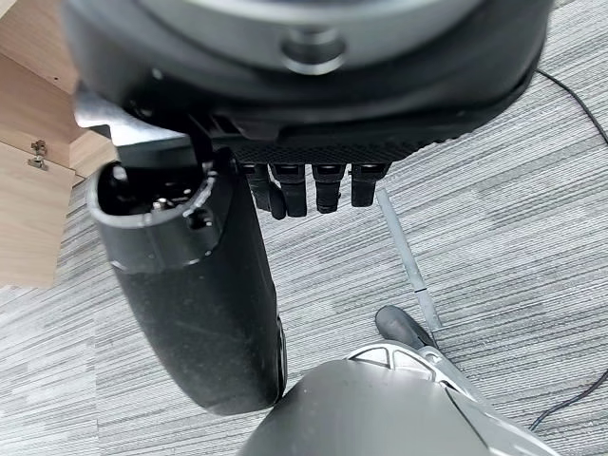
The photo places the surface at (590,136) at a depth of 0.508 m.
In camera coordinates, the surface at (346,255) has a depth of 0.658 m.
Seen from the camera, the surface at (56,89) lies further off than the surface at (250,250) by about 0.953 m.
